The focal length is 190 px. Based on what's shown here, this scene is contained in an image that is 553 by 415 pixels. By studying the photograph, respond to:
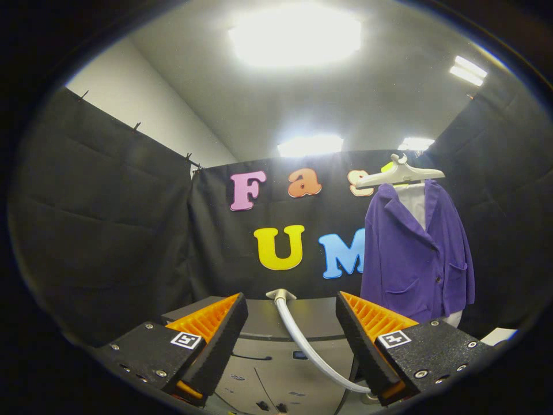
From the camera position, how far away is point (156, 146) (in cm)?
97.3

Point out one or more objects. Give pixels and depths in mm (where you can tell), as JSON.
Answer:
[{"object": "pale hanger", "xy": [400, 174]}, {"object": "white steamer hose", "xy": [301, 341], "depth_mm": 304}, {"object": "fitting", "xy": [280, 295], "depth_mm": 505}, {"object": "purple jacket", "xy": [417, 253], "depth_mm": 451}]

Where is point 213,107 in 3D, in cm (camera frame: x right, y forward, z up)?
(-88.4, 213.1, 155.9)

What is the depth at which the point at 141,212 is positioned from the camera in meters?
0.810

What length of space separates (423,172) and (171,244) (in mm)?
1314

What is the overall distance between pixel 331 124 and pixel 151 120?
2.495m

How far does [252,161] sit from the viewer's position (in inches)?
54.86

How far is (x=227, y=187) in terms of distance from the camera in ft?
4.246

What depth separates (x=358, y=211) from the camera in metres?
1.119

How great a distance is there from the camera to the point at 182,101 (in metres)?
1.759

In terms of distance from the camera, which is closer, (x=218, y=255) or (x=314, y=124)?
(x=218, y=255)

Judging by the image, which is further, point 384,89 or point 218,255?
point 384,89

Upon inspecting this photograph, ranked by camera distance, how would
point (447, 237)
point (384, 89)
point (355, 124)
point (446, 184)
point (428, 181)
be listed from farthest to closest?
point (355, 124) > point (384, 89) > point (446, 184) > point (428, 181) > point (447, 237)

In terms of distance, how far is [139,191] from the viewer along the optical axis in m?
0.814

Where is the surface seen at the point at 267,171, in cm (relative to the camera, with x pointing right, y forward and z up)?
(-6.7, 134.8, 30.0)

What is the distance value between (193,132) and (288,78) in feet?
4.538

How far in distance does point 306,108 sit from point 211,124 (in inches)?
54.99

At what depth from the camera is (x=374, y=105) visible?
6.768ft
